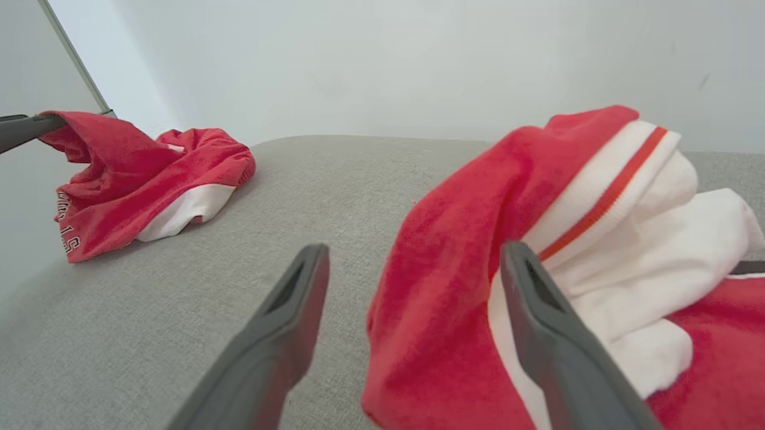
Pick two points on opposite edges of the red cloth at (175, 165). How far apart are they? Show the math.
Physical span ≈ 17.9 cm
Edges: (58, 187), (250, 152)
Span in pixels = sqrt((250 - 58)^2 + (187 - 152)^2) = 195 px
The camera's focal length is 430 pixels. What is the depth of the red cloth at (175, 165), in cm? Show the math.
Depth = focal length * physical span / span in pixels = 430 * 17.9 / 195 = 39.5 cm
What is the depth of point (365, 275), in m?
0.262
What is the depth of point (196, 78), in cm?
92.3
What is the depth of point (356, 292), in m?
0.250
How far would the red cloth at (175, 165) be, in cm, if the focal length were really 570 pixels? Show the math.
Depth = focal length * physical span / span in pixels = 570 * 17.9 / 195 = 52.3 cm
